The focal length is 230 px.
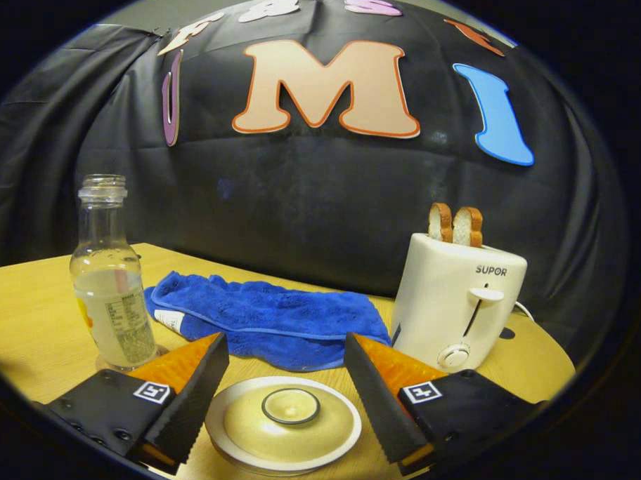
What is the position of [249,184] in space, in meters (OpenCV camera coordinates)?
(-0.151, -0.139, 0.454)

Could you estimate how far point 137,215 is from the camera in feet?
1.898

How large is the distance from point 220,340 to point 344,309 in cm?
20.2

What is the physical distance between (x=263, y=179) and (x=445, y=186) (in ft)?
1.204

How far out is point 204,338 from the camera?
11.6 cm

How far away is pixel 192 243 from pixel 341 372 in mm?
534

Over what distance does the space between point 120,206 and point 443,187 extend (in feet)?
1.532

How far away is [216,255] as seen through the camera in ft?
1.779

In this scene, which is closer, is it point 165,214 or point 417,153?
point 417,153

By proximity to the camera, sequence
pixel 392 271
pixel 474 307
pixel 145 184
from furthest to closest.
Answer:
pixel 145 184 → pixel 392 271 → pixel 474 307

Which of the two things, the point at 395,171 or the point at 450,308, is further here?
the point at 395,171

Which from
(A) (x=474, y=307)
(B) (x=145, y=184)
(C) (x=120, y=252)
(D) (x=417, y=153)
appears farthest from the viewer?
(B) (x=145, y=184)

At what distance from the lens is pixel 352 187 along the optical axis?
0.411 m

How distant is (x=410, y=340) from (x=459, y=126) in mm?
434

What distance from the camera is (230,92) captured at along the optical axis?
394mm

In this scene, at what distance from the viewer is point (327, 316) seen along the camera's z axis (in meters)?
0.281

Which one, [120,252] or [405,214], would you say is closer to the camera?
[120,252]

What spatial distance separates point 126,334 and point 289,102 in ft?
1.640

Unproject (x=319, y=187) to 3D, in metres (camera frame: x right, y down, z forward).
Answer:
(0.000, -0.116, 0.425)

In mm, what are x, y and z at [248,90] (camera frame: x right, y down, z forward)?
(-150, -393, 385)

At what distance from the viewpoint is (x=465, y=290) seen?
0.177 meters

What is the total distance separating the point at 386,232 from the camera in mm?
421

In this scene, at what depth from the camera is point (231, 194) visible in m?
0.471
